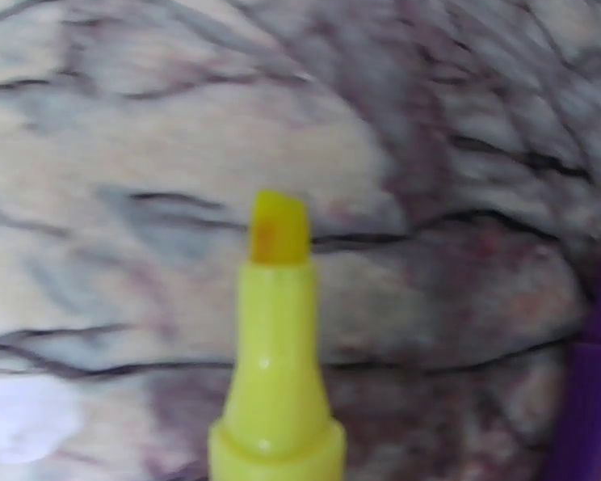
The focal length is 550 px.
Judging by eye, point (487, 225) is 120mm from the camera.
The distance between the lens and point (173, 425) is 118mm.
Seen from the camera, point (206, 255) lies at a depth of 121mm.
The range from the camera to point (400, 402) is 117mm.
Seen from the camera, point (338, 352) lies at a depth of 118mm.
